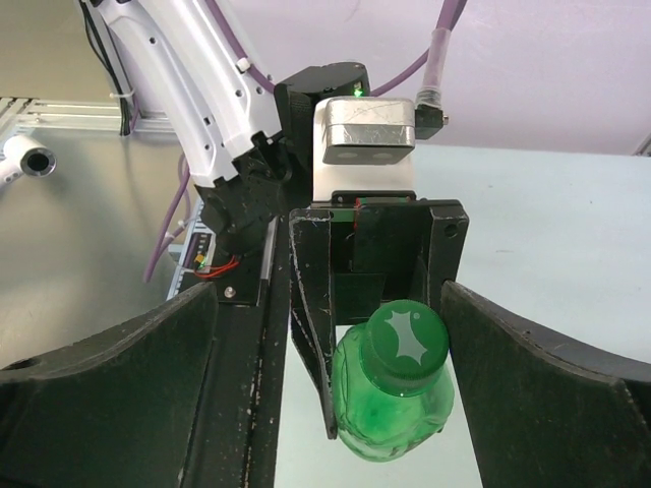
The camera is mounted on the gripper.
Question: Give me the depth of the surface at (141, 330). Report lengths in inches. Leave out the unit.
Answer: 3.8

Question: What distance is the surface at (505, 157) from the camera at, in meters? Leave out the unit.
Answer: 0.731

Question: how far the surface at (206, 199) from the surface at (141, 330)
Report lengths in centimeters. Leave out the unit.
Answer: 38.5

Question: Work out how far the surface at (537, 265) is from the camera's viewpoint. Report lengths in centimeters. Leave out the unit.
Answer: 58.0

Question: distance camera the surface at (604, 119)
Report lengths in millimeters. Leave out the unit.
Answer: 752

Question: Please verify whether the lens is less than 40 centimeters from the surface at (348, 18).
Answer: No.

